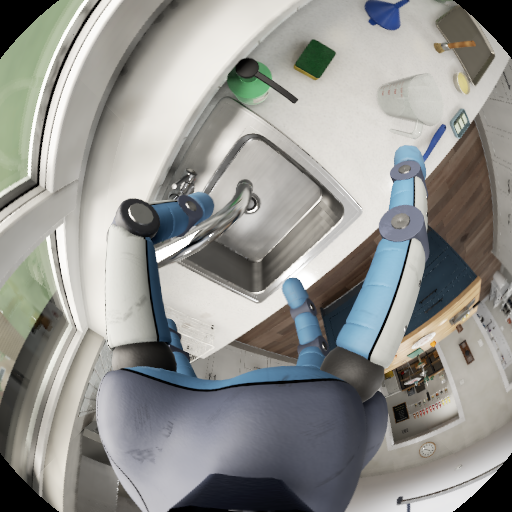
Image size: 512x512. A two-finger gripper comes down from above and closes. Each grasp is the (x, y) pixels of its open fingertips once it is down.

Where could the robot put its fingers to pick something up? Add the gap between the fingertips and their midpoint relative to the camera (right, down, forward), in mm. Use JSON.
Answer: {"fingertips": [[297, 52], [329, 70]], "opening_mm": 86, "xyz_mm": [133, -452, 274]}

